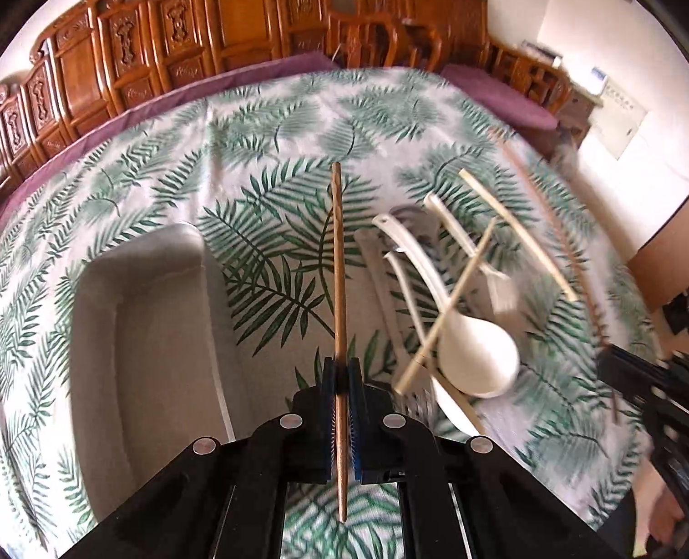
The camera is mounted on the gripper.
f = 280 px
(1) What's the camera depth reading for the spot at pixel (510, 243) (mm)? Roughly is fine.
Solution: Close to 248 mm.
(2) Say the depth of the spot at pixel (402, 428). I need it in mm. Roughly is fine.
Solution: Roughly 75 mm.
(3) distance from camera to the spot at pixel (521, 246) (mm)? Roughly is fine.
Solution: Roughly 247 mm from the viewpoint.
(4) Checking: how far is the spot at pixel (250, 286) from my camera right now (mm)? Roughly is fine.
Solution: The spot at pixel (250, 286) sits about 209 mm away.
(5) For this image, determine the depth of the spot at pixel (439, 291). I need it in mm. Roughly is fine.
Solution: The depth is 193 mm.
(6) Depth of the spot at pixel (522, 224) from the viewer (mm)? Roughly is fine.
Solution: The camera is 264 mm from the spot at pixel (522, 224).
